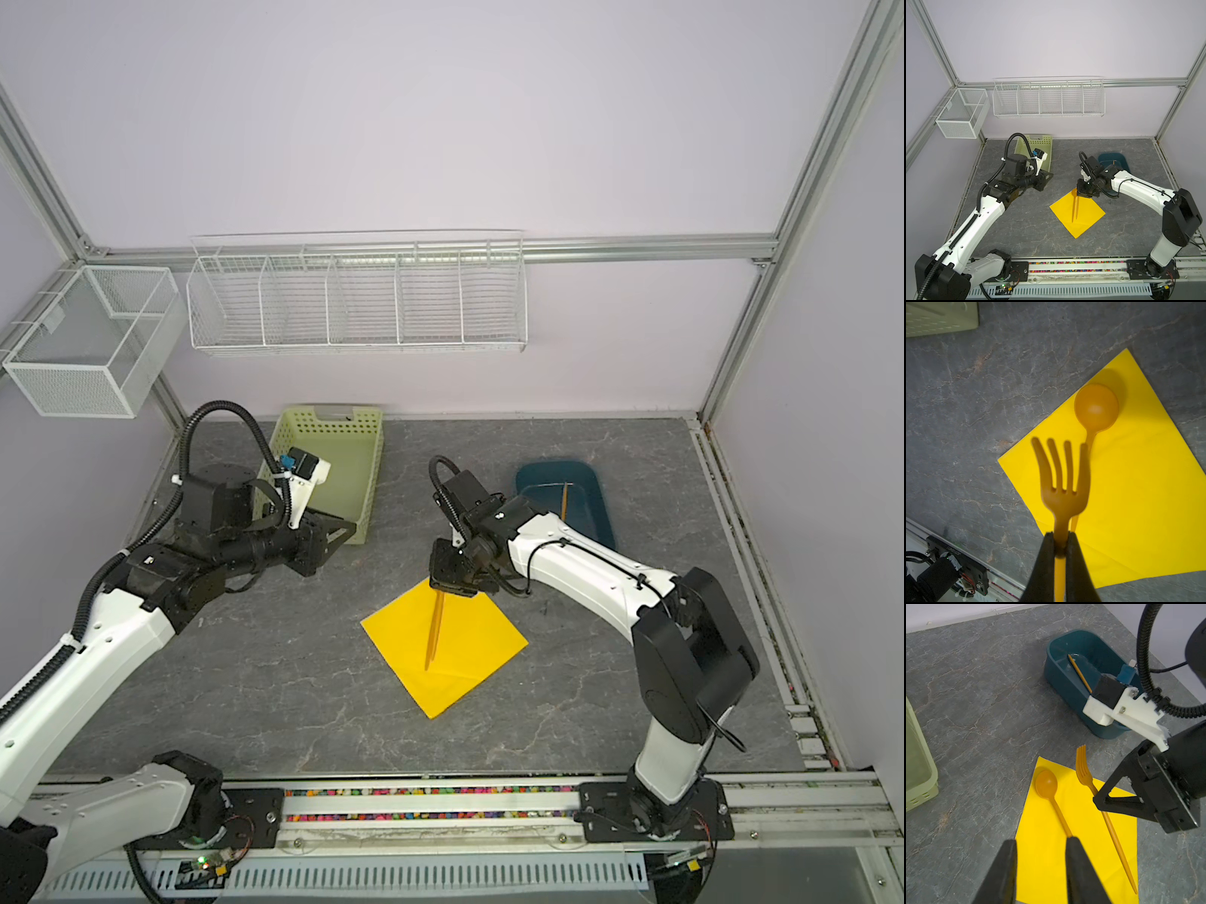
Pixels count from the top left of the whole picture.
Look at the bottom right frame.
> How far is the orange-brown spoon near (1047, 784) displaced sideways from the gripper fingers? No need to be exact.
2 cm right
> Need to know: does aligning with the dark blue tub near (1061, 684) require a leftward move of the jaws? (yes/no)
No
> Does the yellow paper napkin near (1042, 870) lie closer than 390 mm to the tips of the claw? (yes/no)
Yes
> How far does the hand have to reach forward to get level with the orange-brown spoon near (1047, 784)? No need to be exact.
21 cm
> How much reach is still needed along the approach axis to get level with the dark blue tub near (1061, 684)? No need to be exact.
37 cm
